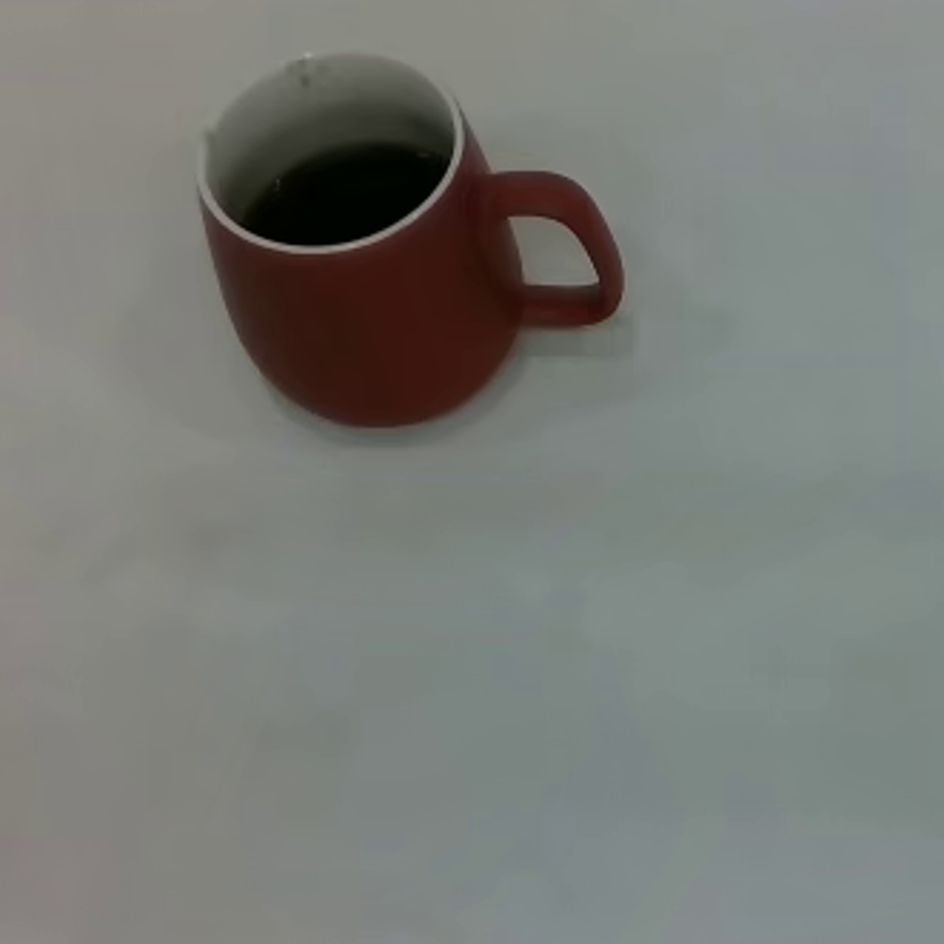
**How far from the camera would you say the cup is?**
52.5 centimeters.

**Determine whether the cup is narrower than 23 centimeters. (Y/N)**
Y

